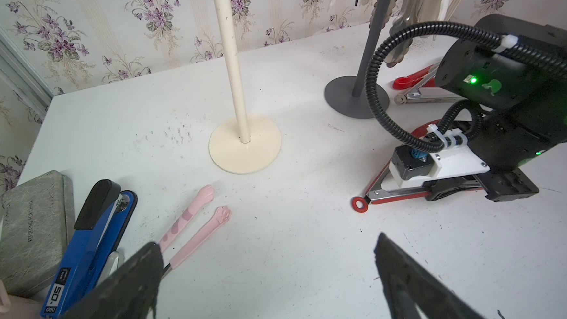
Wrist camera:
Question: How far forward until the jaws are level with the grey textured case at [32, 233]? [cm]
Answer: 13.6 centimeters.

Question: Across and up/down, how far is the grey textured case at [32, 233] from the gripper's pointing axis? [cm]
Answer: Left 31.3 centimeters and down 15.9 centimeters.

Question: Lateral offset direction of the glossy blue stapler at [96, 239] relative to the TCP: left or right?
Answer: Left.

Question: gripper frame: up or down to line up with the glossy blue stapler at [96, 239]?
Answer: Down.

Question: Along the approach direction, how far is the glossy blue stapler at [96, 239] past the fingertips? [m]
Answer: 0.128 meters.

